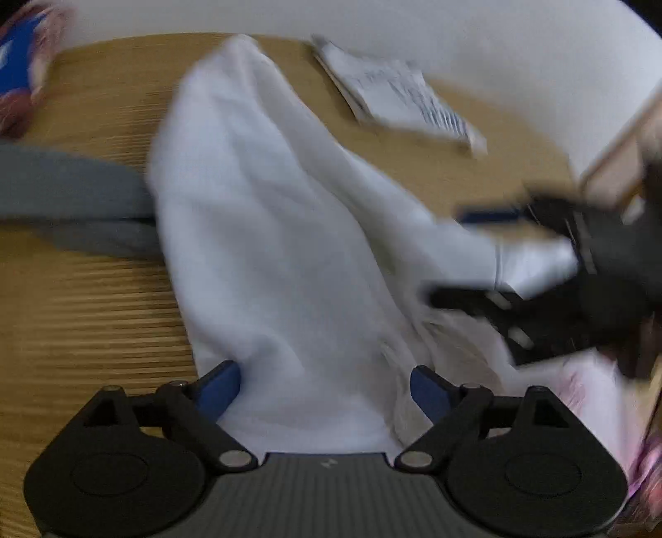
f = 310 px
Input: Pick the nearer of point 449,392 and point 121,255.
A: point 449,392 B: point 121,255
Output: A: point 449,392
Input: I need to know: is point 89,300 nearer the camera than point 417,499 is?
A: Yes B: No
Output: B: No
Input: Point 417,499 is how far from point 344,463?
Output: 1.8 cm.
